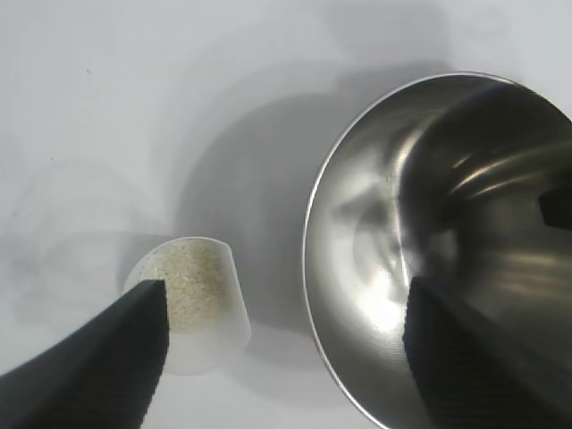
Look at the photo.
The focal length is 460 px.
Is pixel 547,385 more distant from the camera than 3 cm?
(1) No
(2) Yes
(2)
